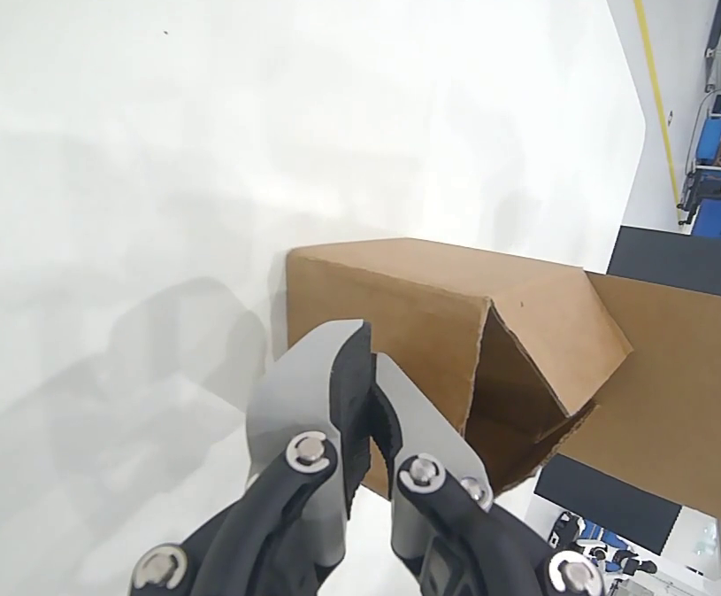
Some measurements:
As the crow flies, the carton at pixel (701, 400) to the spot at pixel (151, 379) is 18.6 centimeters.
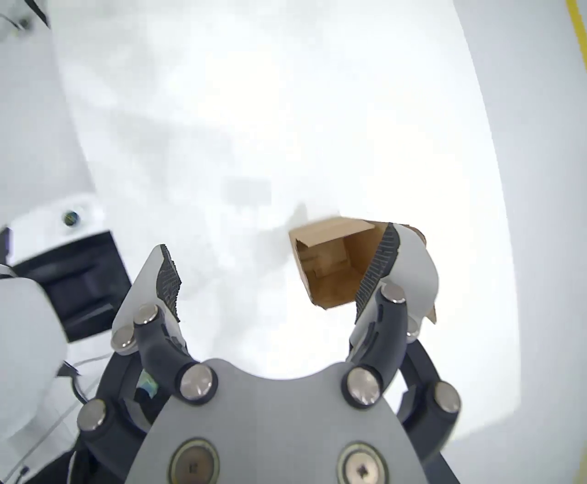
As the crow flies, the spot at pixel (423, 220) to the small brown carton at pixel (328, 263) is 16.5 centimeters.
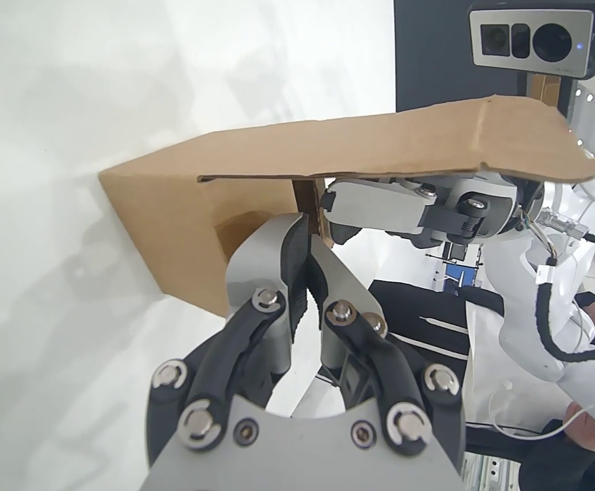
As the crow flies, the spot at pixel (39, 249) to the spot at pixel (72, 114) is 6.3 centimeters.
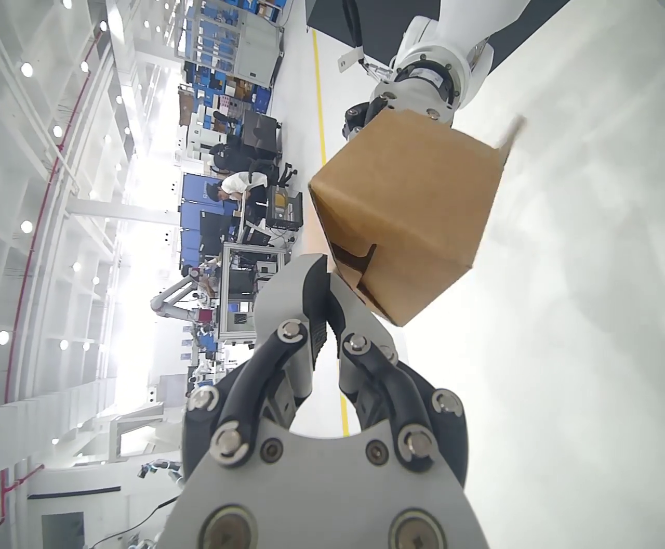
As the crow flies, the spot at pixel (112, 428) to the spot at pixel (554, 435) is 982.6 centimeters.
